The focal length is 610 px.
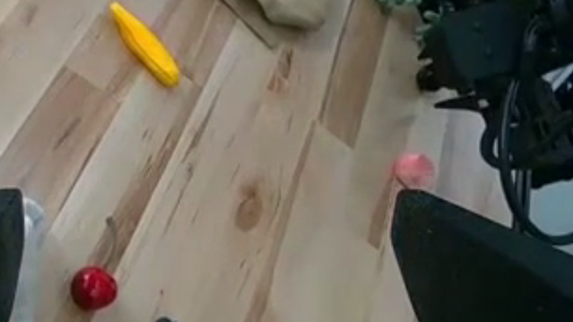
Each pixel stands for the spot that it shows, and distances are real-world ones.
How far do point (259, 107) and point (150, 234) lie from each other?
0.135 m

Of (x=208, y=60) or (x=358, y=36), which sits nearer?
(x=208, y=60)

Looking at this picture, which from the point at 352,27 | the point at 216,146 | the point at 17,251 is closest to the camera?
the point at 17,251

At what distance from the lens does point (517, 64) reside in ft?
1.551

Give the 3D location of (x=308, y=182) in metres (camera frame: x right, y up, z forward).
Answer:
(0.013, -0.015, 0.452)

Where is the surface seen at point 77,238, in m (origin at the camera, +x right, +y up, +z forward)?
(-0.115, -0.044, 0.325)

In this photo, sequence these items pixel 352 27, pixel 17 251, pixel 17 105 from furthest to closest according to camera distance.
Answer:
pixel 352 27 → pixel 17 105 → pixel 17 251

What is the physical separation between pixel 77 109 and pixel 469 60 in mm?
284

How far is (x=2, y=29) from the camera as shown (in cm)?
33.1

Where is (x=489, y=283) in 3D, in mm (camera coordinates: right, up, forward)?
(26, -16, 89)

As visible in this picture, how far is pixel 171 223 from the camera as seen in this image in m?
0.368

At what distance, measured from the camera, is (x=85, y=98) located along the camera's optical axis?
0.353 meters

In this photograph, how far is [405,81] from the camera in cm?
56.6

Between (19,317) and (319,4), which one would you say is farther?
(319,4)

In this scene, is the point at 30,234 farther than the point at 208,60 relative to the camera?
No

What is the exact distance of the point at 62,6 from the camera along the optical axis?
0.362 meters

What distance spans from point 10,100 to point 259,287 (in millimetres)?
193

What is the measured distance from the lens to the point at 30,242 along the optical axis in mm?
292

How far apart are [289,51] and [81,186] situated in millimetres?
214

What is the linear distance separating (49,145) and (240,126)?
142 mm

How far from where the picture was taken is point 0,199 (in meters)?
0.093

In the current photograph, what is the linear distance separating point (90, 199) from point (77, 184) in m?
0.011

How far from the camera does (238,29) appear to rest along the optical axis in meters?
0.455
